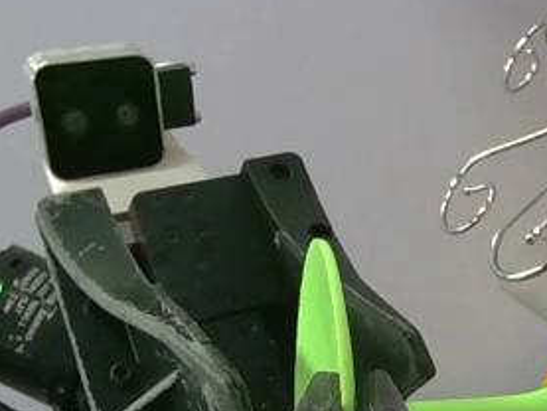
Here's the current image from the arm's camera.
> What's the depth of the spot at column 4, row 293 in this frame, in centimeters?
The camera is 31.9 cm from the spot at column 4, row 293.
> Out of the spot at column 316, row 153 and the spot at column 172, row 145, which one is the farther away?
The spot at column 316, row 153 sits farther back.
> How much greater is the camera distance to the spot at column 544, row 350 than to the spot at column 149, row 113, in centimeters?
The spot at column 544, row 350 sits 54.9 cm further back.
